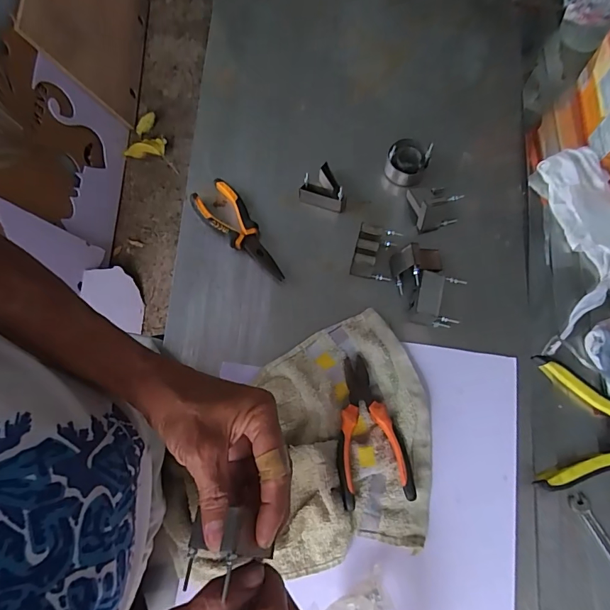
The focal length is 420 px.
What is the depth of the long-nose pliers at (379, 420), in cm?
44.6
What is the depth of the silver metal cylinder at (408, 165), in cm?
54.4
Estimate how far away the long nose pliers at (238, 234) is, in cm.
52.3
